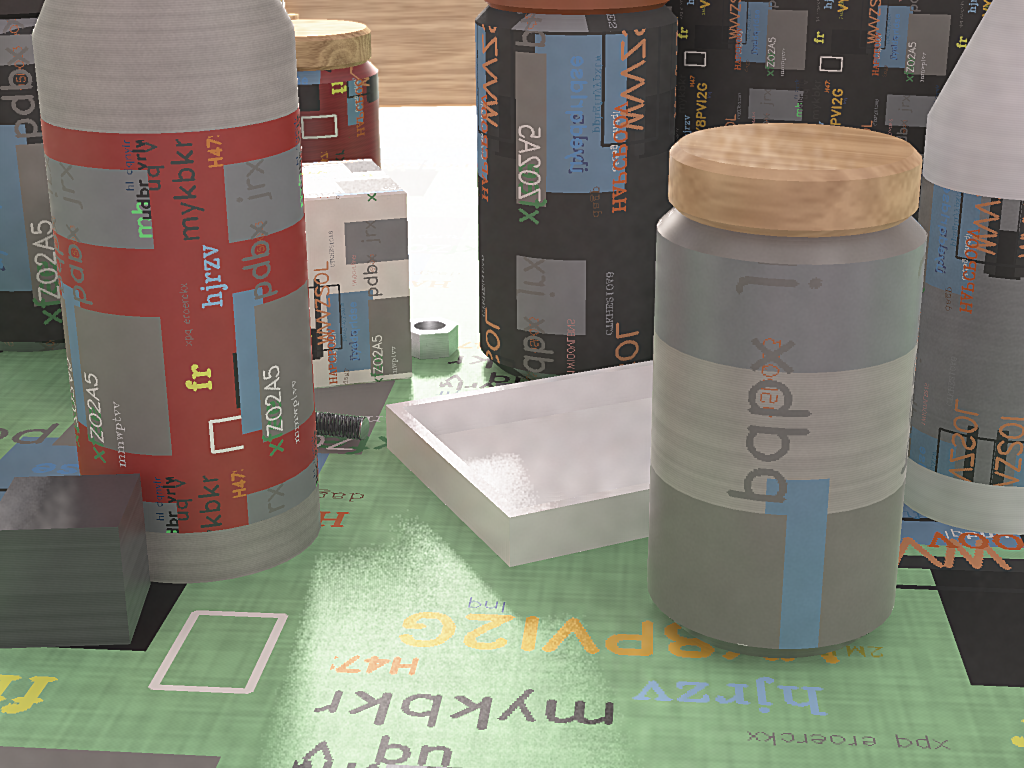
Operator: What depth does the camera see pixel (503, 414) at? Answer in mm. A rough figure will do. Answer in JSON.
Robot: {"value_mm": 521}
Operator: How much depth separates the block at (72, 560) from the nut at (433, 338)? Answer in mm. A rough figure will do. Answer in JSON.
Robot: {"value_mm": 207}
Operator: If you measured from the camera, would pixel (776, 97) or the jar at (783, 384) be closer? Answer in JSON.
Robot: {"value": "jar at (783, 384)"}
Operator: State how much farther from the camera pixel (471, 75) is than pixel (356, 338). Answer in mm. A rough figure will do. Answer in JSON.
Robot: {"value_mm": 1654}
